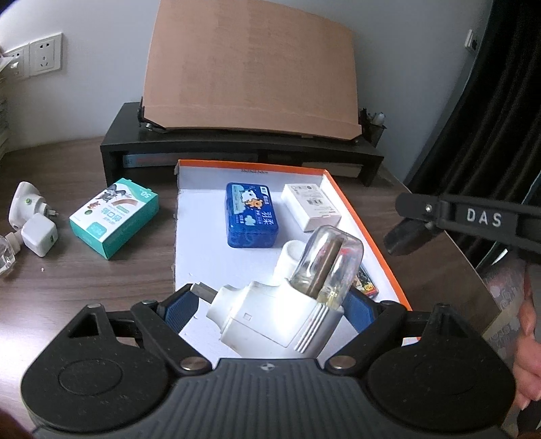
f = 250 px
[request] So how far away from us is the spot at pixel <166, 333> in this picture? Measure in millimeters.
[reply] 74 mm.
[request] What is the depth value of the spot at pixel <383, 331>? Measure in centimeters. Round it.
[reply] 7 cm.
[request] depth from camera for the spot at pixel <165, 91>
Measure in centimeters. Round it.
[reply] 31 cm.
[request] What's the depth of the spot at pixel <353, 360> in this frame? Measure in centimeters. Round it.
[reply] 6 cm.
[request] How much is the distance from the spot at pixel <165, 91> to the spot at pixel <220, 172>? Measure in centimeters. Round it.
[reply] 15 cm.
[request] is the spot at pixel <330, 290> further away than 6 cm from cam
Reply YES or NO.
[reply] YES.
